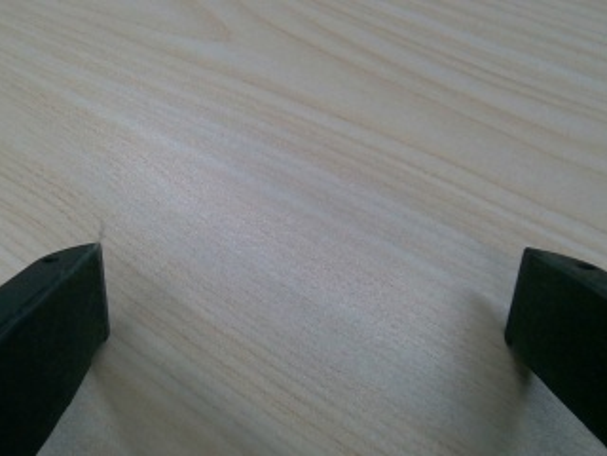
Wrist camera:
the point at [459, 415] z distance from camera: 9.4 cm
camera-to-point at [452, 299] distance: 10.6 cm
depth reading for the point at [165, 90]: 12.9 cm
measured depth of the point at [239, 21]: 14.6 cm
